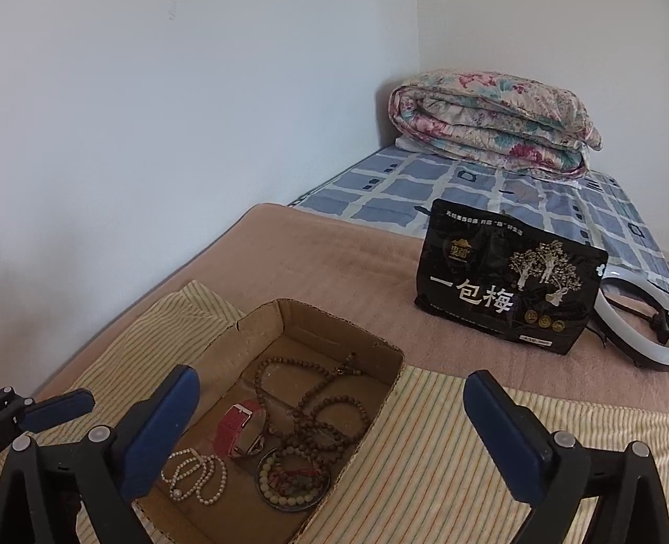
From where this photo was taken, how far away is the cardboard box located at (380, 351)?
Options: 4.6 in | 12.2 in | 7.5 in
12.2 in
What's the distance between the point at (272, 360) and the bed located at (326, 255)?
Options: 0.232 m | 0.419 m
0.232 m
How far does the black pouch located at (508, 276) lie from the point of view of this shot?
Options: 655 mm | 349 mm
349 mm
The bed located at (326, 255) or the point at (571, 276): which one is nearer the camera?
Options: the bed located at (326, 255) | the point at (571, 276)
the point at (571, 276)
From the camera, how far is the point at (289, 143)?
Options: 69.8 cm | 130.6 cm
69.8 cm
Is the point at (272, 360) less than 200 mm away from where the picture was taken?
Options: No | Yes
No
